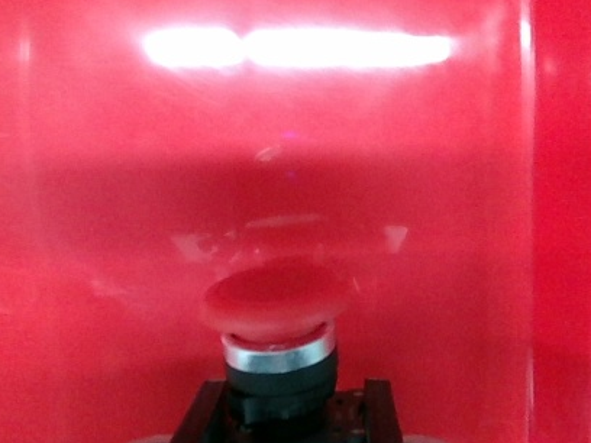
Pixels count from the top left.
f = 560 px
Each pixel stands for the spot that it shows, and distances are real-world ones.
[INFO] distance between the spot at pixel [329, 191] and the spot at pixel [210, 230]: 0.041 meters.
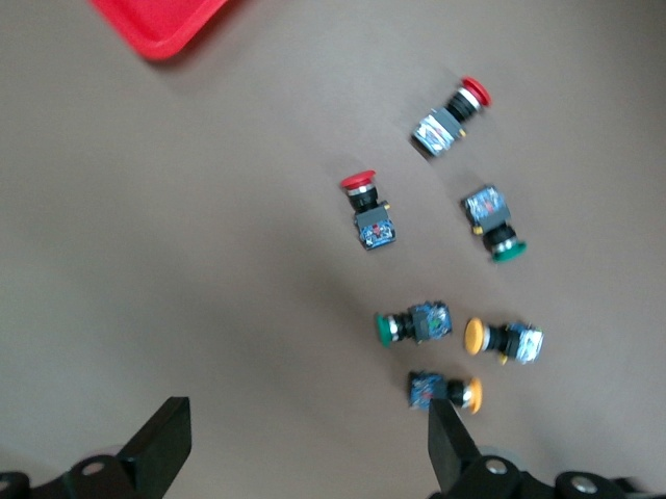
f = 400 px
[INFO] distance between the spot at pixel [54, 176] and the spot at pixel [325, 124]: 0.311 meters.
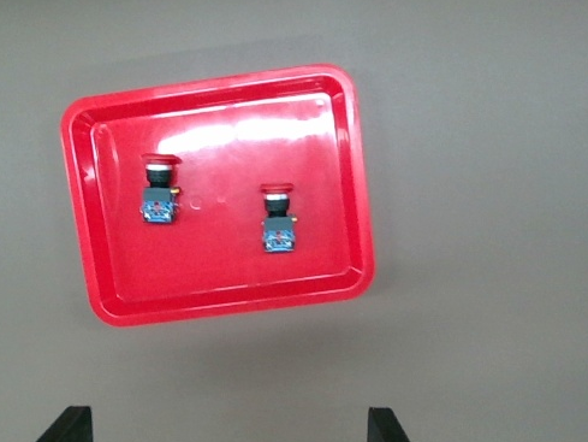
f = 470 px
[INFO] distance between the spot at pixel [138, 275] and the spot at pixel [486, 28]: 0.494 meters.
